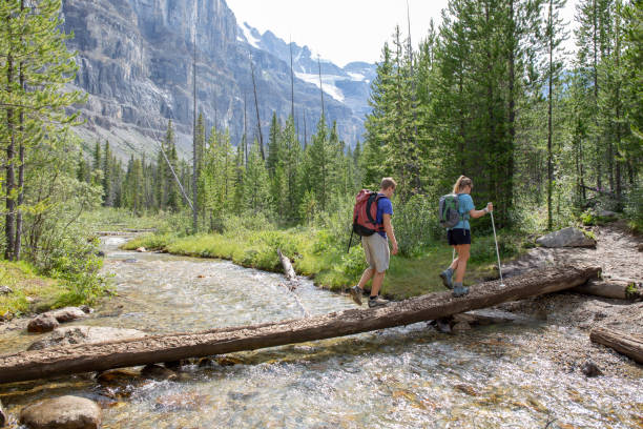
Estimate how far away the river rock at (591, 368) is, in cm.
505.5
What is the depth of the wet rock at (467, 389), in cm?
476.6
